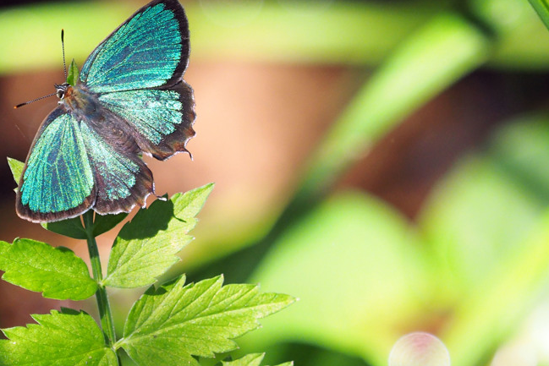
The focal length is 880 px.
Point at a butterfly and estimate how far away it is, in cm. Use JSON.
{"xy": [113, 119], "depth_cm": 12.0}
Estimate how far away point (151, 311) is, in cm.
9.9
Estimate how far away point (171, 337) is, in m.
0.097
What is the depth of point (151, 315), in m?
0.099
